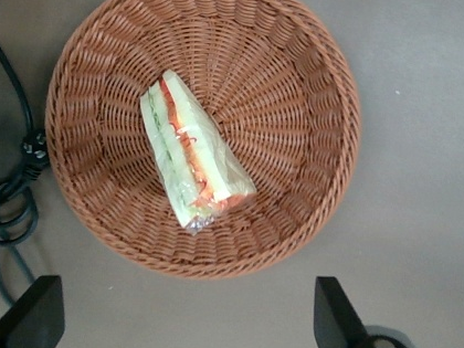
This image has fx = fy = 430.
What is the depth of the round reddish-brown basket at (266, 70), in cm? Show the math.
Actual span ≈ 29.0 cm
Opposite edges: (46, 124), (359, 124)
Apparent span = 359 − 46 = 313 px
Depth = focal length × actual span ÷ apparent span = 430 × 29.0 ÷ 313 = 39.8 cm
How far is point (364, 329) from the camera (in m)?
0.12
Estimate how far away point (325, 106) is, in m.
0.41
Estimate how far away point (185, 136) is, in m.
0.37
